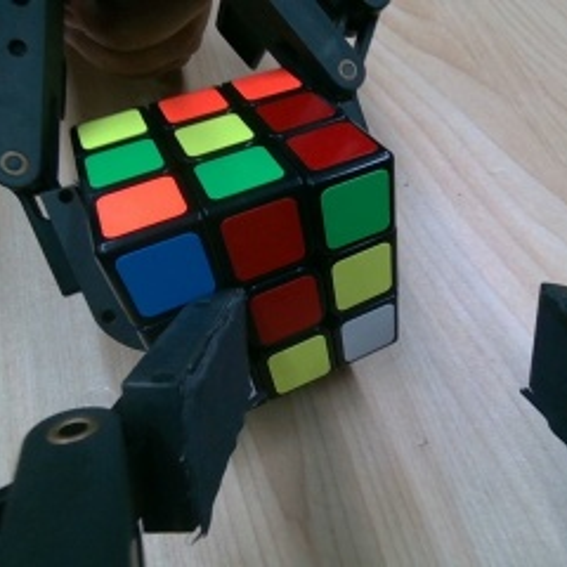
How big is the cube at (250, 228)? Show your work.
Real size ≈ 7.0 cm
Opposite edges: (210, 88), (295, 386)
Apparent size = √((295 - 210)² + (386 - 88)²) = 310 px
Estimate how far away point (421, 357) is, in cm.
15.6
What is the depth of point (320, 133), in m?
0.092
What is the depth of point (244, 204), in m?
0.080
